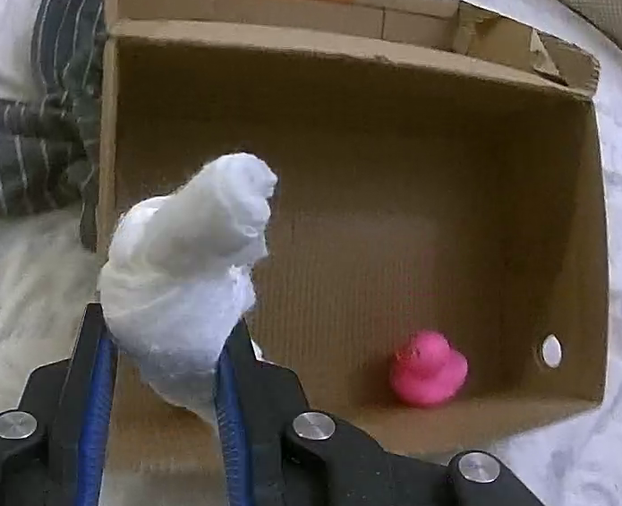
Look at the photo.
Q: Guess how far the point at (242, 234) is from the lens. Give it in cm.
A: 9.2 centimeters
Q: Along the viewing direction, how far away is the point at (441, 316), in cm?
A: 37.0 centimeters
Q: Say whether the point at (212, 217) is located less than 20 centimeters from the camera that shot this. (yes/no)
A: Yes
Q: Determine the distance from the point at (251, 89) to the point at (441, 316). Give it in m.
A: 0.199 meters
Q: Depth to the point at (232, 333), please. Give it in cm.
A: 10.9 centimeters
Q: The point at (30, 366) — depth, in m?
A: 0.281 meters
